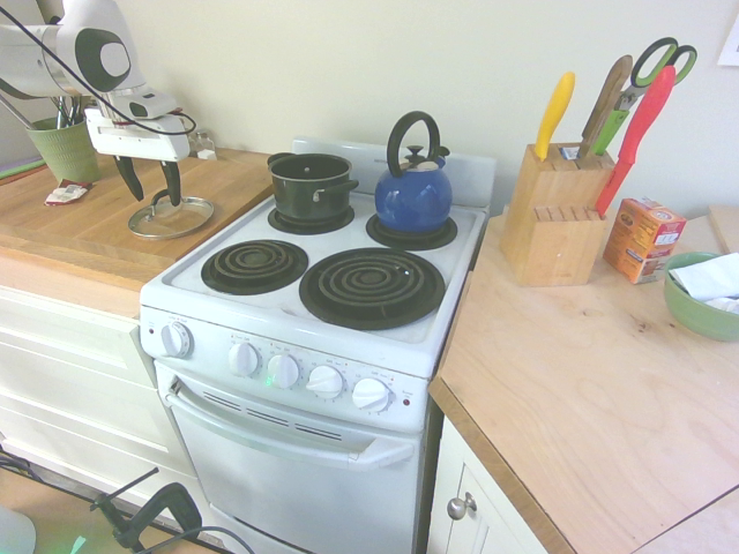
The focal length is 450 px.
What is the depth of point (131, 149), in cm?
82.7
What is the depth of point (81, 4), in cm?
67.4
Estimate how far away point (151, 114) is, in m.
0.75
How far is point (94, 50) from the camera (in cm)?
64.4
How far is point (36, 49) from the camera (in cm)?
63.3
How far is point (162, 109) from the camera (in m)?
0.76
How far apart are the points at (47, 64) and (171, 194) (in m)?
0.28
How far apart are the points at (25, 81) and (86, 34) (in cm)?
11.5
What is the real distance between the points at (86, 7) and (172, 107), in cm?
17.5
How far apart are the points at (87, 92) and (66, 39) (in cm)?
7.4
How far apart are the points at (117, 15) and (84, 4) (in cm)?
4.6
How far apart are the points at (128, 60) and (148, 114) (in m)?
0.08
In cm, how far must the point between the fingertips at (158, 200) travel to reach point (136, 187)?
4.8
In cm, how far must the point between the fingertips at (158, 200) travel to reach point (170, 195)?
5.1
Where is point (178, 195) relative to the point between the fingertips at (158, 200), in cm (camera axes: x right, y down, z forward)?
4.7, -0.6, -1.9
